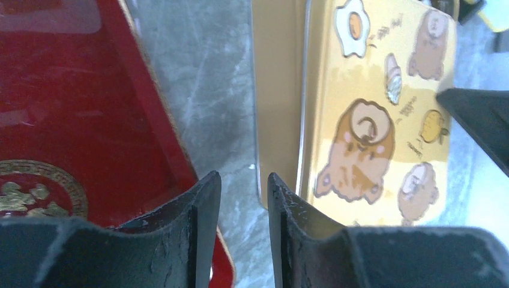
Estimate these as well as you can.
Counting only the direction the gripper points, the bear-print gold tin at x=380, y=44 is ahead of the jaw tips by 0.070 m.
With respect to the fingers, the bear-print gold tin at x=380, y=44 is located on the right.
